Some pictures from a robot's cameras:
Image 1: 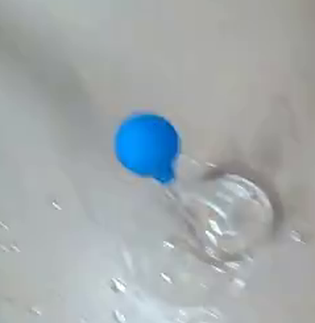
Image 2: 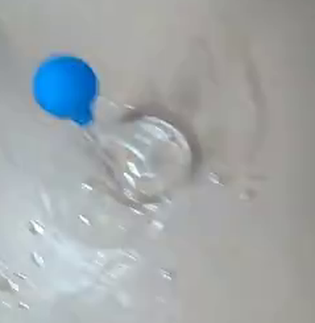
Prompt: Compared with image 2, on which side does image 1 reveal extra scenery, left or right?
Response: left

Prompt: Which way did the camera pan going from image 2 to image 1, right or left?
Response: left

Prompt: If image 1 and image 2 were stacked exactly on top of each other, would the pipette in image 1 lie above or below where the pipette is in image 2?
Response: below

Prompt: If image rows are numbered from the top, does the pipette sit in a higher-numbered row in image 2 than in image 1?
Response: no

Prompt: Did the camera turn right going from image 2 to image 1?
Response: no

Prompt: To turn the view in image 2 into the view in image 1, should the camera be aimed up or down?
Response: up

